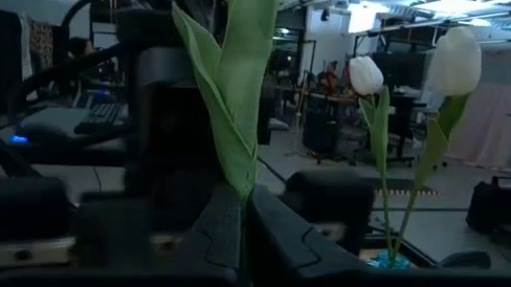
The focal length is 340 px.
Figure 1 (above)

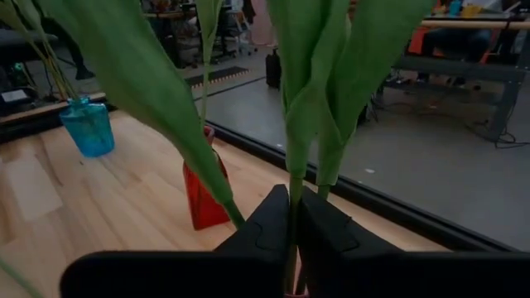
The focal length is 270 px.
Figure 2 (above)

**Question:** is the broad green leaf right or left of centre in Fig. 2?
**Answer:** Left

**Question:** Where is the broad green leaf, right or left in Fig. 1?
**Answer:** Right

